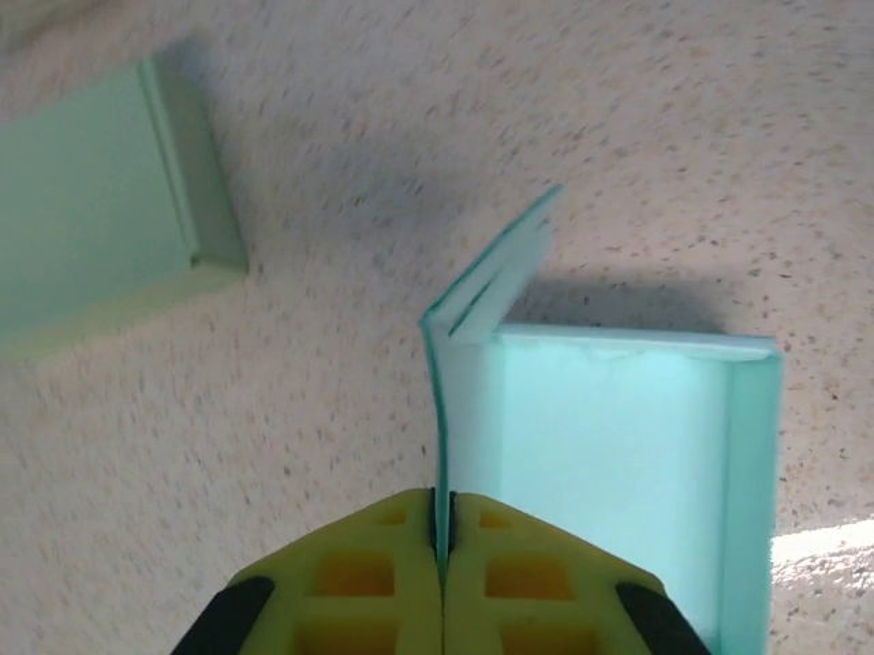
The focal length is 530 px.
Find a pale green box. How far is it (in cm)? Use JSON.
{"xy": [119, 228], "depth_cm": 24.6}
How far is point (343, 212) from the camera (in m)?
0.267
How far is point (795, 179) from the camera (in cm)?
22.5
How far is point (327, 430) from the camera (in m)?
0.267
